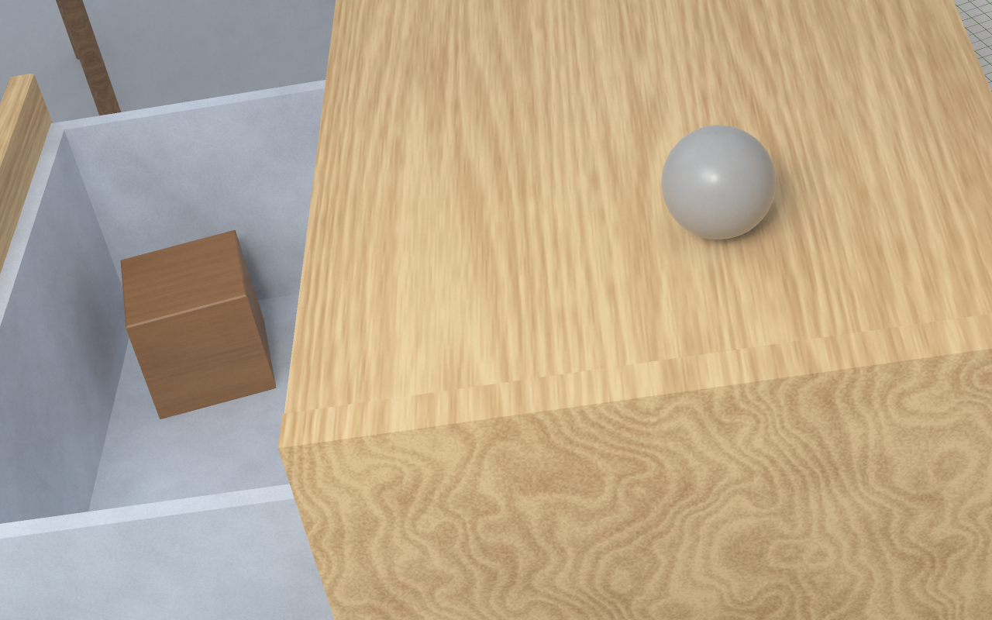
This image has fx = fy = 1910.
From the look of it, the cube near (196, 325) is eighty-nine centimetres from the camera.
Comparing the spot at pixel (215, 48) with the ball near (718, 182), the nearer to the camera is the ball near (718, 182).
The spot at pixel (405, 378) lies at roughly sixty-four centimetres from the camera.
The range from the camera to the spot at pixel (30, 84) is ninety centimetres.
A straight line from the ball near (718, 182) to the spot at pixel (30, 84) would be forty centimetres long.
Along the camera's viewing axis, the spot at pixel (804, 275) is sixty-five centimetres out.
The spot at pixel (589, 556) has a depth from the camera of sixty-five centimetres.
Measured from the camera, the spot at pixel (269, 368) is ninety-one centimetres away.
